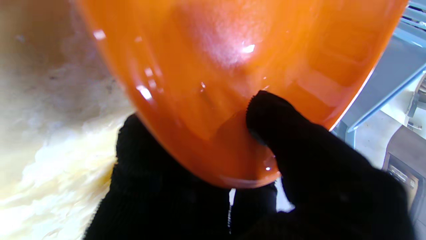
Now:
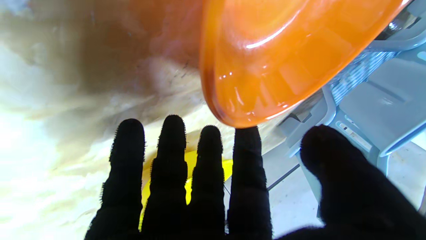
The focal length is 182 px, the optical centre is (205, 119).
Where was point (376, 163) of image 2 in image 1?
[345, 137]
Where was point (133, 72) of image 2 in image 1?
[48, 85]
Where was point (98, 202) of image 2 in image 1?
[60, 222]
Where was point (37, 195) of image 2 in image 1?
out of view
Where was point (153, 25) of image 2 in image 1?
[57, 21]
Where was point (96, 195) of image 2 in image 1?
[55, 216]
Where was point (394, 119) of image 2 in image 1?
[360, 95]
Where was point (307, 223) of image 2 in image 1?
hidden
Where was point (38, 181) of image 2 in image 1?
out of view
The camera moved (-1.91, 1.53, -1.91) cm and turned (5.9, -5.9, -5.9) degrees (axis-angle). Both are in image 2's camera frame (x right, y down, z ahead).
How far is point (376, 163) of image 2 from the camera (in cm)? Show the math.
Match in image 1: (345, 137)
Lens distortion: small
Without the rotation = (345, 137) rotated by (-5.9, 5.9, 5.9) degrees = (377, 176)
Shift in y = 176 − 163 = 13 px
Pixels from centre = 176 − 119 = 57 px
Depth = (focal length × move down − pixels from centre × move ahead) ÷ shift = (182 × 1.53 − 57 × (-1.91)) ÷ 13 = (278.46 − (-108.87)) ÷ 13 = 387.33 ÷ 13 = 29.8 cm
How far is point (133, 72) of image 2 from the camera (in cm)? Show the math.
Match in image 1: (48, 85)
Lens distortion: small
Without the rotation = (48, 85) rotated by (-5.9, 5.9, 5.9) degrees = (83, 92)
Shift in x = 83 − 133 = -50 px
Pixels from centre = 83 − 205 = -122 px
Depth = (focal length × move right − pixels from centre × move ahead) ÷ shift = (182 × (-1.91) − (-122) × (-1.91)) ÷ (-50) = (-347.62 − 233.02) ÷ (-50) = -580.64 ÷ (-50) = 11.6 cm
